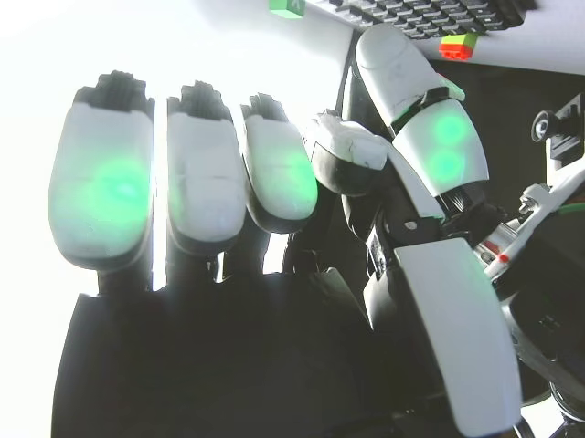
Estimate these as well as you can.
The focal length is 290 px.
Length of the straight line joining the point at (451, 67) and the point at (516, 77)? Measure in inches. Leave out the unit. 5
Length of the straight line joining the point at (305, 114) and the point at (328, 28)? Measure in inches. Leave out the unit. 5
Length of the straight line joining the point at (340, 30) and the point at (468, 82)? Measure in inches. Leave out the unit. 11
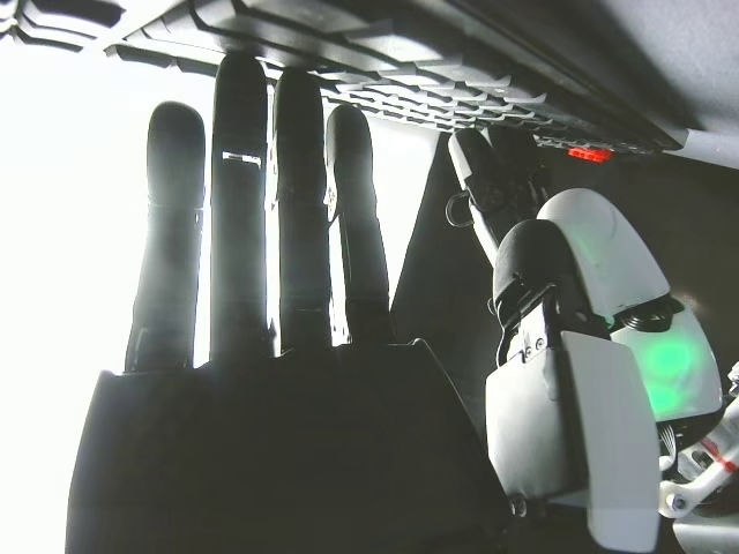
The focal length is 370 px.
Length of the straight line joining the point at (680, 261) and the point at (418, 266)? Measure in inches. Leave out the unit. 15
Length of the straight line joining the point at (665, 184) and the point at (580, 173)? Measure in inches. Leave out the unit. 5
Length of the straight line joining the point at (663, 208) and the point at (442, 171)? Measure in inches. Leave out the unit. 13
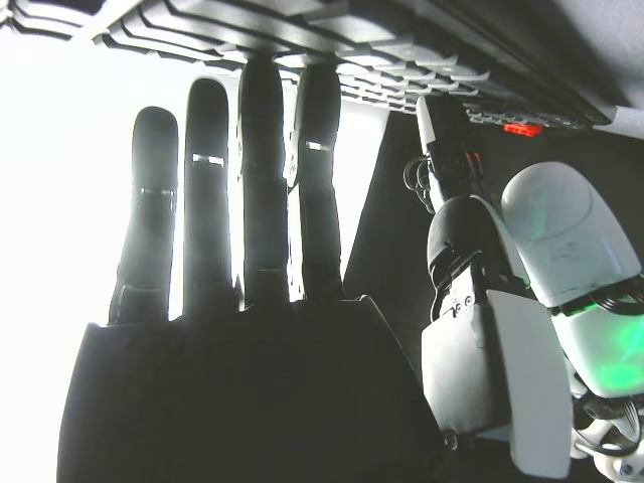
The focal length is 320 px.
Length of the straight line joining the point at (529, 158) and the point at (363, 226)? Measure in inches. Leave out the unit. 12
Length of the straight line joining the point at (386, 212) and the point at (354, 154)? Measure in inches. Leave out the unit. 4
